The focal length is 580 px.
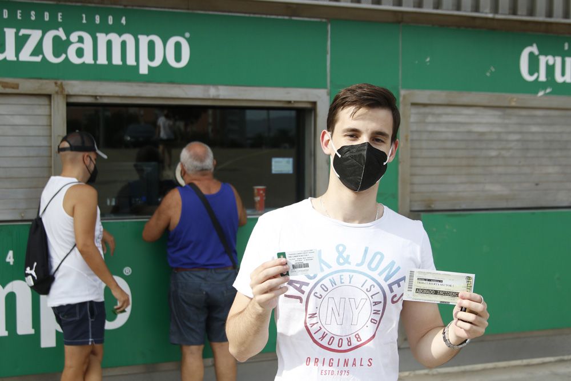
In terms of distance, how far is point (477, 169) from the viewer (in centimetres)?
530

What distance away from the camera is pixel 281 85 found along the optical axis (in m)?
4.72

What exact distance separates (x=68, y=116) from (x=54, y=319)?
4.95ft

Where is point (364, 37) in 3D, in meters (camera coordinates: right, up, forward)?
(0.66, 1.28, 4.91)

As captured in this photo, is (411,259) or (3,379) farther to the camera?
(3,379)

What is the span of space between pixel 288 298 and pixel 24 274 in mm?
2908

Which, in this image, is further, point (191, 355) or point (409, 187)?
point (409, 187)

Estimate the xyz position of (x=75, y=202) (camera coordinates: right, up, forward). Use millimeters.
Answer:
(-1308, -75, 3645)

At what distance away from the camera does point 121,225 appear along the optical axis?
14.5 feet

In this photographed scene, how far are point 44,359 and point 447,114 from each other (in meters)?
3.84

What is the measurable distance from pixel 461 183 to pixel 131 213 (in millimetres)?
2889

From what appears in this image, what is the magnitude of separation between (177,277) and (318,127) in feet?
5.51

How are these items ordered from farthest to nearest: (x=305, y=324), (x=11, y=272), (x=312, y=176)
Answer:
(x=312, y=176), (x=11, y=272), (x=305, y=324)

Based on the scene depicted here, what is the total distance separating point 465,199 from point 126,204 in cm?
296

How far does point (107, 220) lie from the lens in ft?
14.4

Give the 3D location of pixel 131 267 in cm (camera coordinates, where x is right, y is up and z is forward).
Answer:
(-118, -58, 445)

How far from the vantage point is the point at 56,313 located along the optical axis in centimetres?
374

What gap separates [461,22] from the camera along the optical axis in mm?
5109

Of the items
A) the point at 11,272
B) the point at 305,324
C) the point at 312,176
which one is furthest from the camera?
the point at 312,176

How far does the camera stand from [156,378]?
15.0 ft

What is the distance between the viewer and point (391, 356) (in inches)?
79.4

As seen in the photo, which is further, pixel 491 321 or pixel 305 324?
pixel 491 321

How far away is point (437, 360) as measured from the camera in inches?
80.7
